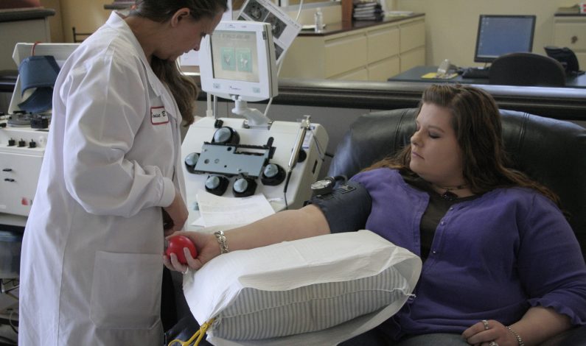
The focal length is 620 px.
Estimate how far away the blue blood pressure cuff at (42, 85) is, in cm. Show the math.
Opposite edges: (39, 55), (39, 113)
Actual size: about 21.9 cm
Size in pixels = 113 - 55 = 58 px
Distance = focal length * actual size / size in pixels = 620 * 21.9 / 58 = 234.1 cm
